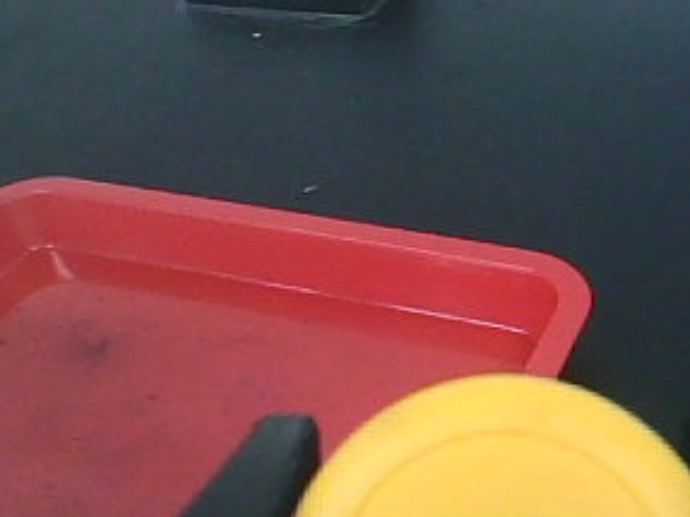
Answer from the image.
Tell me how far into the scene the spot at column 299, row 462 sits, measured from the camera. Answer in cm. ~10.8 cm
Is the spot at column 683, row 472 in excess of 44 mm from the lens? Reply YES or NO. YES
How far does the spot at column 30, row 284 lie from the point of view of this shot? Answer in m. ~0.627 m
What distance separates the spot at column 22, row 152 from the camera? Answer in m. ~0.751 m
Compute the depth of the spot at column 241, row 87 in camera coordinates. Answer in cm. ~78.3 cm
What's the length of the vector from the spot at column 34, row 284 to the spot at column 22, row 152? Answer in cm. ~15.2 cm
